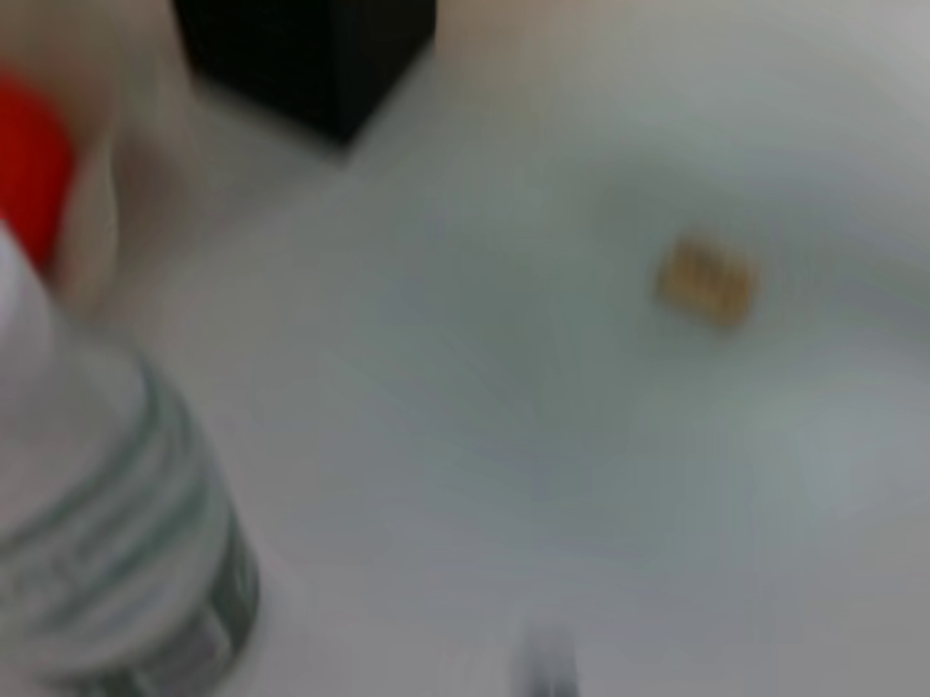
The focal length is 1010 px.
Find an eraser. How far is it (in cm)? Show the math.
Location: (708, 277)
Edge pixels: (662, 260), (752, 303)
Apparent span = sqrt((752 - 662)**2 + (303 - 260)**2) = 100 px
Actual span ~ 3.5 cm
Distance from the camera = focal length * actual span / apparent span = 1010 * 3.5 / 100 = 35.4 cm
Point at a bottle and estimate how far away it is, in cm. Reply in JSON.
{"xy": [98, 530], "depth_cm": 19.8}
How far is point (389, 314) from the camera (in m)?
0.345
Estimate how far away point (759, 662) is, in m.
0.296
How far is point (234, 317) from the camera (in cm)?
34.1
